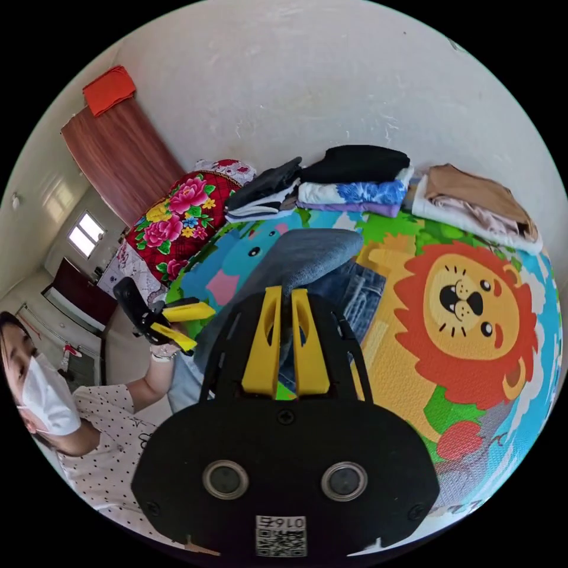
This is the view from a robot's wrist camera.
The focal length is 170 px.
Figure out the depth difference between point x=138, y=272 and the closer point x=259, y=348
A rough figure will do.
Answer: 725 mm
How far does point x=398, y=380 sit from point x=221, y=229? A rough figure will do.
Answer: 1166 mm
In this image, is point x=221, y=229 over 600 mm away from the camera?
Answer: Yes
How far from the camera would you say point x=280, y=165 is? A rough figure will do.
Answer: 1022 mm
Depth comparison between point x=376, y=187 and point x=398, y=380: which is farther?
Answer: Point x=376, y=187
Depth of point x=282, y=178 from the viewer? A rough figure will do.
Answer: 731 mm
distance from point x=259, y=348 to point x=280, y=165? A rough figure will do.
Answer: 1340 mm
